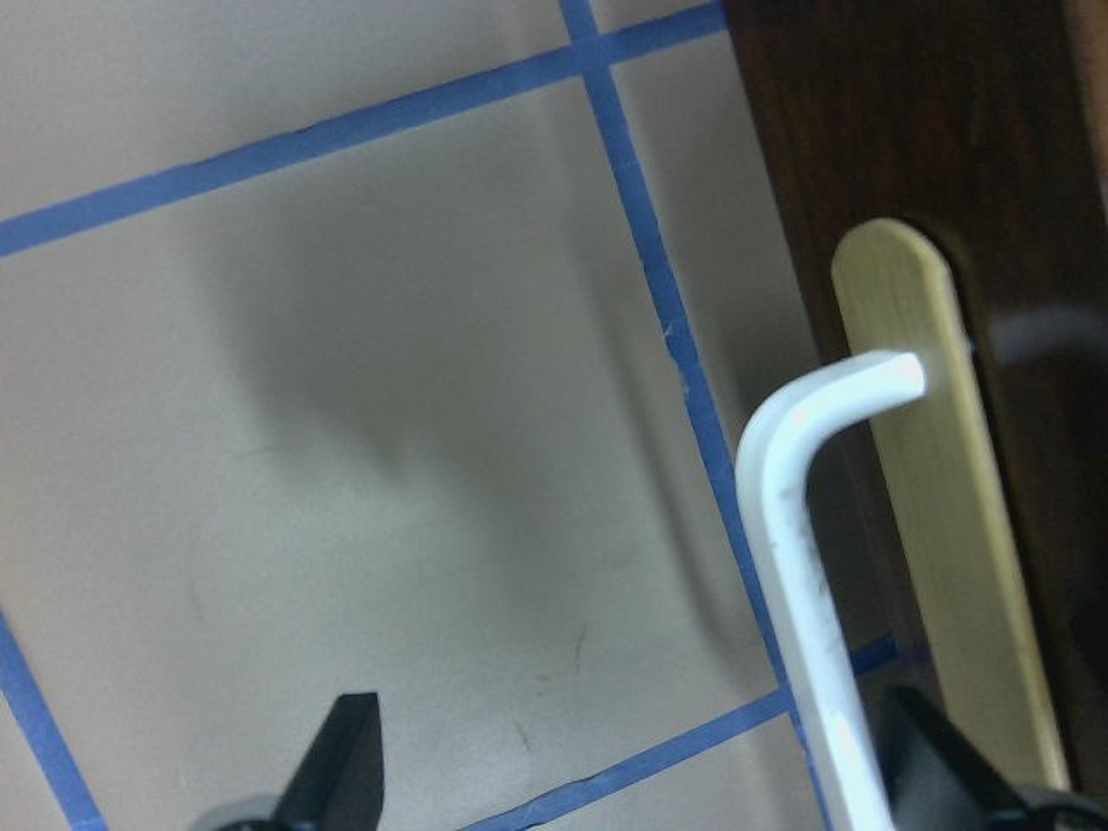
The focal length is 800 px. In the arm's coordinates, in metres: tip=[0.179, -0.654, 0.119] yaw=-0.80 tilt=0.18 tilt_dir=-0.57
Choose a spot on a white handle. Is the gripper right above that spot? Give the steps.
White handle: at (795, 554)
Spot straight below the gripper: (536, 560)
Offset right in the picture ≈ 0.036 m
Offset up in the picture ≈ 0.030 m
Picture right, in the arm's axes = (cos(yaw), sin(yaw)) = (cos(-0.80), sin(-0.80)) = (0.697, -0.717)
Picture up, in the arm's axes = (-sin(yaw), cos(yaw)) = (0.717, 0.697)
Move = offset right × picture right + offset up × picture up = 0.036 × (0.697, -0.717) + 0.030 × (0.717, 0.697) = (0.047, -0.005) m
Target = tip + move = (0.179, -0.654) + (0.047, -0.005) = (0.226, -0.659) m
Length of the move = √(0.047² + (-0.005)²) = 0.047 m
Lined up (within 0.02 m)? 0.047 ≥ 0.02, so no
